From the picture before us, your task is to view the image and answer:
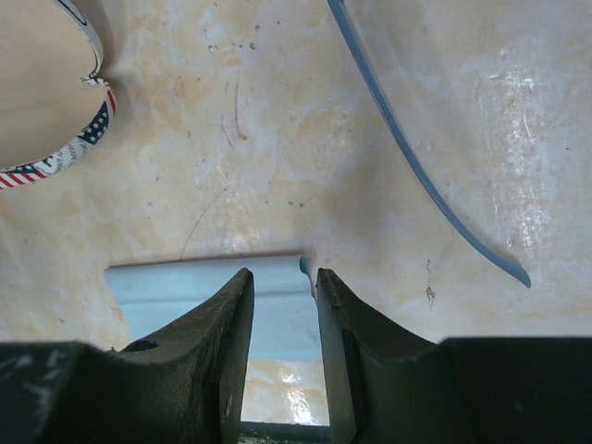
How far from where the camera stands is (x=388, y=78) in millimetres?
149

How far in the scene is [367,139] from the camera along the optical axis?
6.28 inches

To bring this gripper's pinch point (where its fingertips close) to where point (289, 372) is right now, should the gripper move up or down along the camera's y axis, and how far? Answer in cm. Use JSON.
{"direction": "down", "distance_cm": 6.8}

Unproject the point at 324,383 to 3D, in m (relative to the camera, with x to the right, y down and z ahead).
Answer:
(0.017, 0.093, 0.211)

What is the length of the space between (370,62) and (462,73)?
1.42 inches

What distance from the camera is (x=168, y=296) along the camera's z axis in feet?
0.745

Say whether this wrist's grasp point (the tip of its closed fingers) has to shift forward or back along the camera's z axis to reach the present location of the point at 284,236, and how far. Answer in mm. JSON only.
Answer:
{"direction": "forward", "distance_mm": 39}

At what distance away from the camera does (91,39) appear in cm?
16.7

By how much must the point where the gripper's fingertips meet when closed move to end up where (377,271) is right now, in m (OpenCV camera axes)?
(0.044, 0.003, 0.029)

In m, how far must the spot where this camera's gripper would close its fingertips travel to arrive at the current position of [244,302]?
0.034

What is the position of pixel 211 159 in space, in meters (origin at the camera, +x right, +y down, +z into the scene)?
(-0.044, -0.034, 0.187)

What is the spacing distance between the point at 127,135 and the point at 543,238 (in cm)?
21.0

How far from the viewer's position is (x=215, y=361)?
0.242 ft

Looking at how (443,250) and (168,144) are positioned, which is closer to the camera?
(443,250)

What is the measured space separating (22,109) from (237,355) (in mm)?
215

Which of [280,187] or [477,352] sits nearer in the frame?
[477,352]

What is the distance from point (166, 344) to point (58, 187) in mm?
204

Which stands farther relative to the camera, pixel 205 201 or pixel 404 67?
pixel 205 201

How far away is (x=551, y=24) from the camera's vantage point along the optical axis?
12.7 cm

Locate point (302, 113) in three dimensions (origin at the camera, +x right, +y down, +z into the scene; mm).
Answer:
(3, -51, 165)

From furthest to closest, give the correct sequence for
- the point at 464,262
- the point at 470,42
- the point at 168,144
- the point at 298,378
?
the point at 298,378 > the point at 168,144 > the point at 464,262 > the point at 470,42

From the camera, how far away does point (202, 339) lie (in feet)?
0.253

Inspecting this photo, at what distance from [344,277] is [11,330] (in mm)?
289

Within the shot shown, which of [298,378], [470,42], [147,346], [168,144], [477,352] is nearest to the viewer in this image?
[477,352]

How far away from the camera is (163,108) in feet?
0.610

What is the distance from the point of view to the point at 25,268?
0.264 m

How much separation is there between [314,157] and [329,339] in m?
0.092
